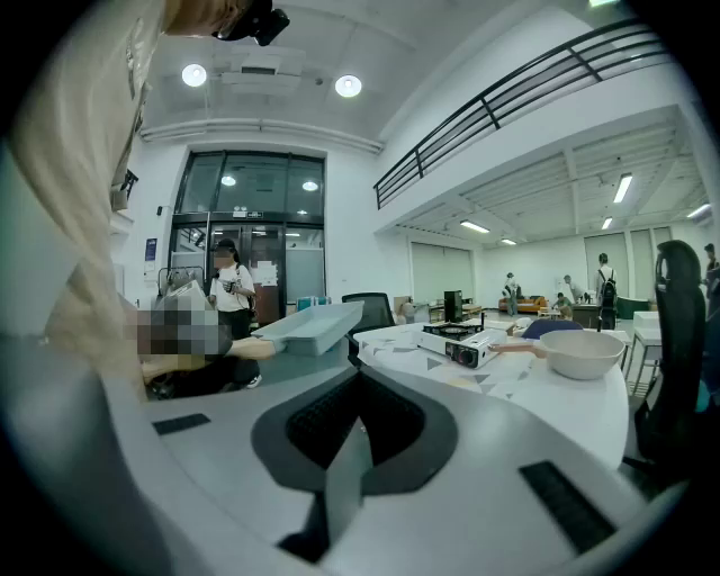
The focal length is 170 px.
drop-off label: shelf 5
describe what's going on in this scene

it's a big white indoor space with a railed upper level, ceiling lights and tall glass doors. a table with a patterned cover has some cooking gear on it, and someone on the left is holding a pale blue tray. several other people are standing around or busy in the background.

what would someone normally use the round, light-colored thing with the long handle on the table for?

it's normally used for cooking or frying food on a stove.

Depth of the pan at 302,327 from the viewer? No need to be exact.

Approximately 42 centimeters.

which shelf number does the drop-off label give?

the label says shelf 5.

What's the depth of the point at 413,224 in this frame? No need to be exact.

Approximately 435 centimeters.

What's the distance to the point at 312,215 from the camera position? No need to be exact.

Approximately 375 centimeters.

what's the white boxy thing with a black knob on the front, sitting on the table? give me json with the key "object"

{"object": "portable gas stove"}

